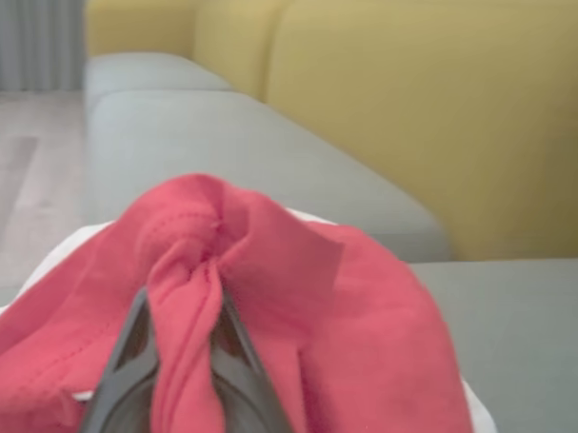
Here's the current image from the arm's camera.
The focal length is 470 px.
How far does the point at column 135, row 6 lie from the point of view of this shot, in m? It's about 2.612 meters away.
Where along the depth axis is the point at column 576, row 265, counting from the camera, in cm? 64.2 centimeters from the camera.
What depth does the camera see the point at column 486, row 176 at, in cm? Depth: 80.5 centimeters.
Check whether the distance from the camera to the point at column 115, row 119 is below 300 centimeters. yes
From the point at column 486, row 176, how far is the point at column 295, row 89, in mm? About 792 millimeters.
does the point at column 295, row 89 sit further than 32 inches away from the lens yes
